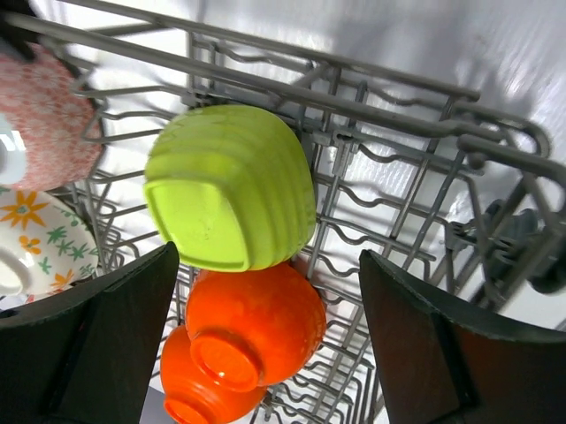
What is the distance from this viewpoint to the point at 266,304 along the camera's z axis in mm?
216

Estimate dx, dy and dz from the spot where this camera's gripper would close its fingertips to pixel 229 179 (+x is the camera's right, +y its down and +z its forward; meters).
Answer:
(-0.019, -0.034, 0.016)

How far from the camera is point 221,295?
221 mm

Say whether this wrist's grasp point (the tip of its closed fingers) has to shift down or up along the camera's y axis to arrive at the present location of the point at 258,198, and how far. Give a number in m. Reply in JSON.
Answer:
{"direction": "up", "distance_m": 0.026}

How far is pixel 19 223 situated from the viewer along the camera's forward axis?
0.922ft

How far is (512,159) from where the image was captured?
84 millimetres

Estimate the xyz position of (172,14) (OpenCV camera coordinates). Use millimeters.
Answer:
(-61, -113, 193)

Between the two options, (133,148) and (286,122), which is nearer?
(286,122)

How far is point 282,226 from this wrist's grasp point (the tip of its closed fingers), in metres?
0.038

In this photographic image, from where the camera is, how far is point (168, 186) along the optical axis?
17.8 cm

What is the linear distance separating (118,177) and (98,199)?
0.147 ft

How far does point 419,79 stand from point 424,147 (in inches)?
1.36

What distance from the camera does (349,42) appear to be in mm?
169

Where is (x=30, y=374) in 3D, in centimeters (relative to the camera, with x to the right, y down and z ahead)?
(-4.6, 3.0, 6.3)

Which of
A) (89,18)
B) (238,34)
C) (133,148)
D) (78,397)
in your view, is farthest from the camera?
(133,148)

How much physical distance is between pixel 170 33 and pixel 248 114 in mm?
73

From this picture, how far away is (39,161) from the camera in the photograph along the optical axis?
0.748 feet

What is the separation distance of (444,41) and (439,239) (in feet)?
0.348

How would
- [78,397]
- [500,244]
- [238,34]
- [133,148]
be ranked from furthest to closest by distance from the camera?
[133,148] > [238,34] > [500,244] > [78,397]

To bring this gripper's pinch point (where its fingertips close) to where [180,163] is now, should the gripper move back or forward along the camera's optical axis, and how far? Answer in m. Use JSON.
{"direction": "forward", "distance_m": 0.024}

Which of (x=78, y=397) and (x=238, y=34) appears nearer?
(x=78, y=397)

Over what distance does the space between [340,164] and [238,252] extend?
3.00 inches

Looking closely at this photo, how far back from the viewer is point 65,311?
76mm

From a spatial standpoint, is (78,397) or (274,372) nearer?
(78,397)

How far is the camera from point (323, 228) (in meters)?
0.224

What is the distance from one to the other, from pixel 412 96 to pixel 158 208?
0.145 meters

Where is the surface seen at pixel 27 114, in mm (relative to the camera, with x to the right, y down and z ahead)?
(-157, -62, 212)
